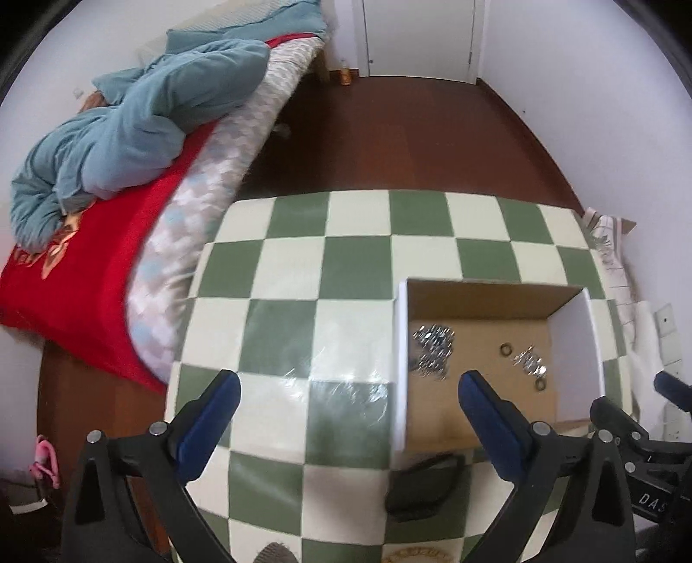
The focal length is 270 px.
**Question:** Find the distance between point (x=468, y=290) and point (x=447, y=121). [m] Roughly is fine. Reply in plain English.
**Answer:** 1.43 meters

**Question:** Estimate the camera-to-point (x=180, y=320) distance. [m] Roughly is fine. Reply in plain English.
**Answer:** I'd estimate 0.29 meters.

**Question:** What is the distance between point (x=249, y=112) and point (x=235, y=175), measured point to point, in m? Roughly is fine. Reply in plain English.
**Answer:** Close to 0.23 meters.

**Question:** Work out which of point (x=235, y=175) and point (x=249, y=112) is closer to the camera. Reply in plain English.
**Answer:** Going with point (x=235, y=175).

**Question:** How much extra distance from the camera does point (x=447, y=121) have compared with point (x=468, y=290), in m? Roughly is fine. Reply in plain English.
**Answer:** Looks like 0.97 meters.

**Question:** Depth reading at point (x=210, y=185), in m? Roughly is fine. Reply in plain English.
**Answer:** The camera is 0.38 meters from point (x=210, y=185).

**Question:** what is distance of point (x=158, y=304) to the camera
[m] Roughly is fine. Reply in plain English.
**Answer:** About 0.28 meters.

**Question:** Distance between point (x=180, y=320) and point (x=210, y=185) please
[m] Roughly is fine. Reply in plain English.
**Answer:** Around 0.24 meters.

